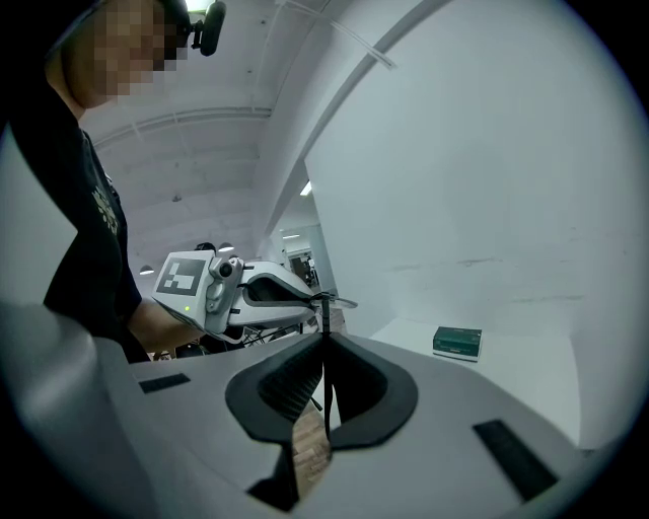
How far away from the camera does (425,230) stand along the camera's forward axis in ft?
1.846

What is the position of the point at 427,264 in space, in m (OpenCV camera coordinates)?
(0.427, 0.027, 0.584)

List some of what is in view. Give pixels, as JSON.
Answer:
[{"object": "glasses", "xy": [326, 370]}]

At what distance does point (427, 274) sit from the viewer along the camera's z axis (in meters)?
0.591

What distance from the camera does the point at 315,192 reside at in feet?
4.040

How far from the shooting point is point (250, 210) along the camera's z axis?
482.4 cm

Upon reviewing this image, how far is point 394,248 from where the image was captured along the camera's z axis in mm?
716

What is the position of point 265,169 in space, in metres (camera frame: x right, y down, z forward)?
(-1.092, -1.553, 2.382)

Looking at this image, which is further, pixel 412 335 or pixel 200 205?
pixel 200 205

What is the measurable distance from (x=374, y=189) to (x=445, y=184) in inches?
13.91

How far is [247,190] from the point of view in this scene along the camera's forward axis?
3805 mm

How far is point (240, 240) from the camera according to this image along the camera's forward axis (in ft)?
19.933

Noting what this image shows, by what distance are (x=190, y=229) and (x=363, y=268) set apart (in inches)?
231.59

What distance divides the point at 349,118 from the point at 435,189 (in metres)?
0.675

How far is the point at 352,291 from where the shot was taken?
3.629 ft

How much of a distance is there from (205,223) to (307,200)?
11.658 ft
